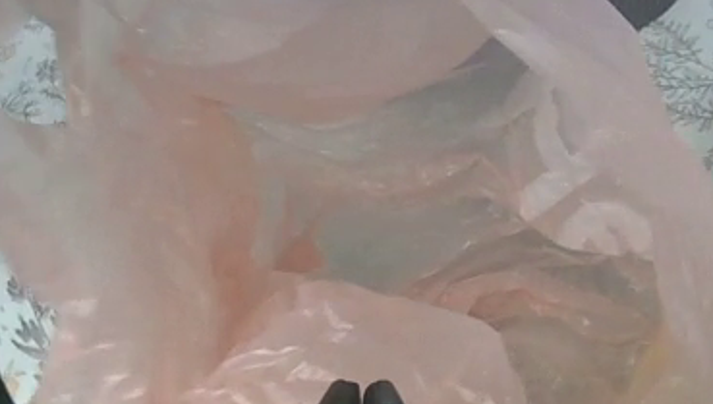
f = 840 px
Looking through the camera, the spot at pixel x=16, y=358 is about 18.1 inches away.
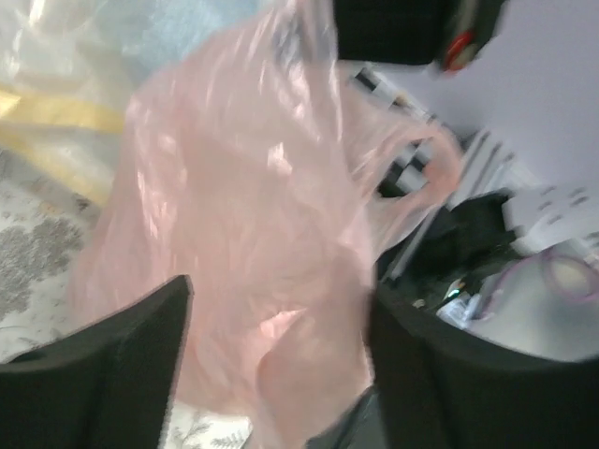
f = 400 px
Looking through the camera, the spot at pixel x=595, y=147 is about 27.0 inches away.
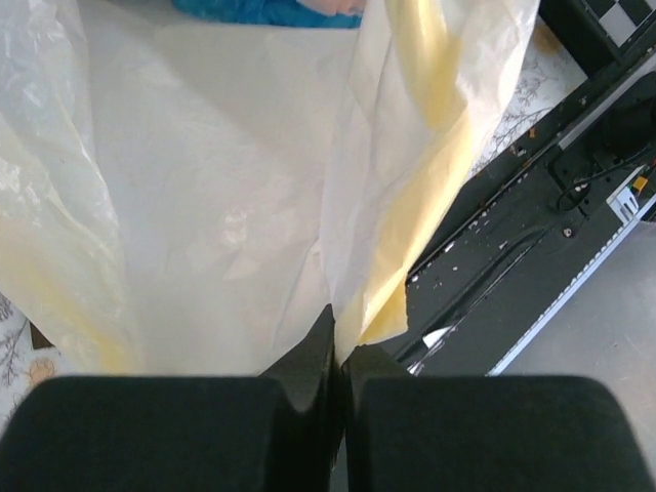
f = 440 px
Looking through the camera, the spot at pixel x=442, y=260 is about 16.6 inches away.
